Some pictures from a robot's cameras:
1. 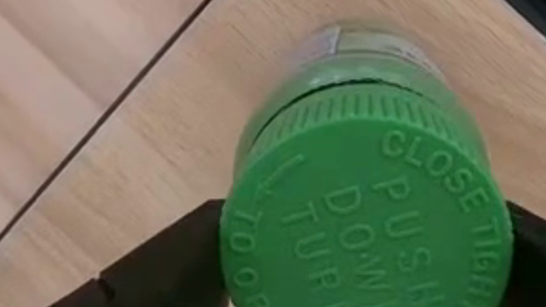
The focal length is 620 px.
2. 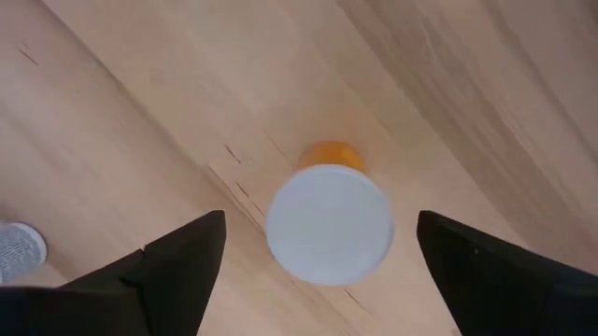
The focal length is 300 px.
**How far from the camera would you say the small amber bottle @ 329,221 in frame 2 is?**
~10.2 cm

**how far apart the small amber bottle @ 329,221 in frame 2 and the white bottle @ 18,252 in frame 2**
~21.1 cm

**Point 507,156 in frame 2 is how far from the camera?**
~15.6 cm

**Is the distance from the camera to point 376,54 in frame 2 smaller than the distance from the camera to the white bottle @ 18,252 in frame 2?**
yes

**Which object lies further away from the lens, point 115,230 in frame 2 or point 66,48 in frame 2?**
point 115,230 in frame 2

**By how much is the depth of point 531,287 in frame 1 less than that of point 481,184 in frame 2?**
7.4 cm

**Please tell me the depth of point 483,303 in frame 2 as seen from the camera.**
~7.5 cm

